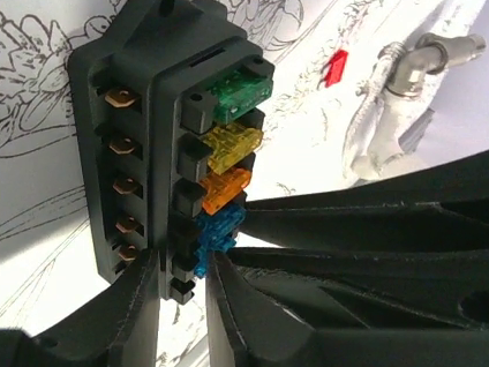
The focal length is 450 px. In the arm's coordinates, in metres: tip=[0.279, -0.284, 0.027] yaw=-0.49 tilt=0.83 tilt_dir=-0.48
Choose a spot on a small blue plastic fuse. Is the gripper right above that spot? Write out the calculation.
Small blue plastic fuse: at (217, 227)
Spot straight below the gripper: (167, 257)
Error right in the image ~ 0.014 m
Error up in the image ~ 0.011 m
Image right, in the arm's axes = (cos(yaw), sin(yaw)) = (cos(-0.49), sin(-0.49)) = (0.882, -0.471)
Image up, in the arm's axes = (-sin(yaw), cos(yaw)) = (0.471, 0.882)
Move = error right * image right + error up * image up = 0.014 * (0.882, -0.471) + 0.011 * (0.471, 0.882) = (0.018, 0.003) m
Target = tip + move = (0.279, -0.284) + (0.018, 0.003) = (0.297, -0.281) m
Distance to move = sqrt(0.018**2 + 0.003**2) = 0.018 m
Lined up (within 0.02 m)? 0.018 < 0.02, so yes
